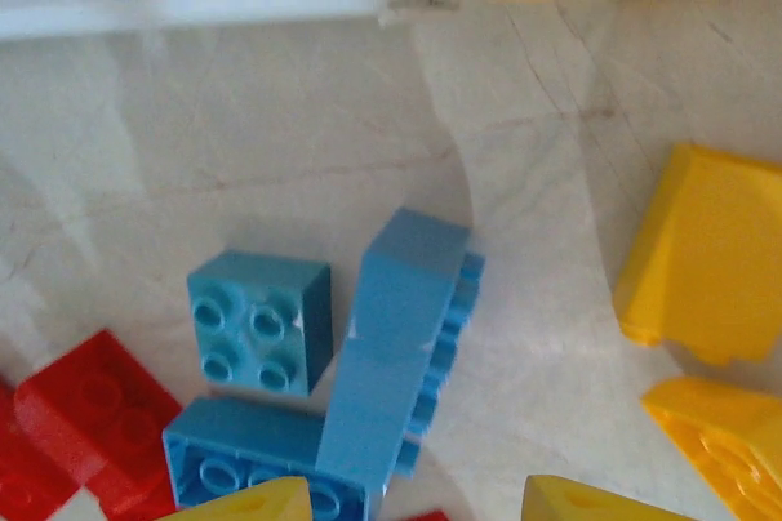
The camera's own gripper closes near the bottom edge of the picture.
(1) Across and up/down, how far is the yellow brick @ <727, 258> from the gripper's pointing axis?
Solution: right 6.2 cm, up 3.8 cm
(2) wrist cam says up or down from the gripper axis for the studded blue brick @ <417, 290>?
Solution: up
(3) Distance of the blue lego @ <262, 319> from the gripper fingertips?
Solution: approximately 6.0 cm
